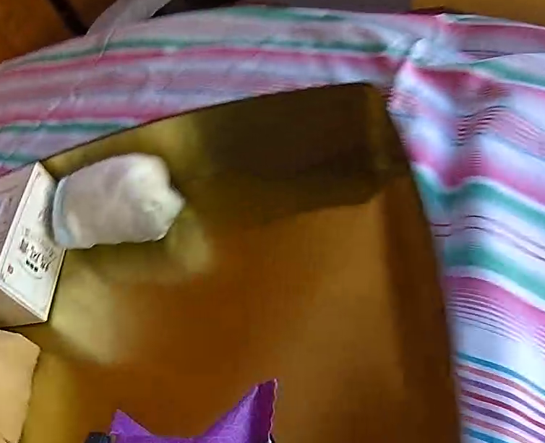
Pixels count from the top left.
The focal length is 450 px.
Input: Calculate the distance from the white box at (13, 255) to the surface at (174, 258). Don't guess: give 'None' if it isn't shown.
Output: My estimate is 96 mm.
Input: Locate a gold tray with one point. Don't guess: give 'None' if it isn't shown.
Output: (397, 169)
Input: The surface at (29, 139) or the surface at (295, 251): which one is farther away from the camera?
Output: Looks like the surface at (29, 139).
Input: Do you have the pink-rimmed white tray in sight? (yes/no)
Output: No
Input: Which one is farther, camera-wise: the surface at (160, 175) or the surface at (511, 331)?
Output: Farther: the surface at (160, 175)
